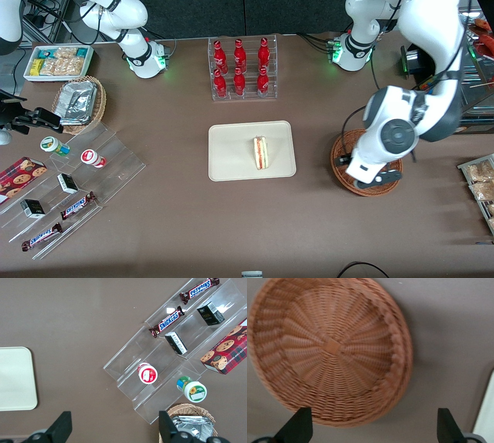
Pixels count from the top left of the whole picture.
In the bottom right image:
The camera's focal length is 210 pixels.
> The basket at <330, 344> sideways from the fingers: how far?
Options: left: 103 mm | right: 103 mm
left: 103 mm
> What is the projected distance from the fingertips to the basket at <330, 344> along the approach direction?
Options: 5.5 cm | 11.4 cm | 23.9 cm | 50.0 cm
23.9 cm
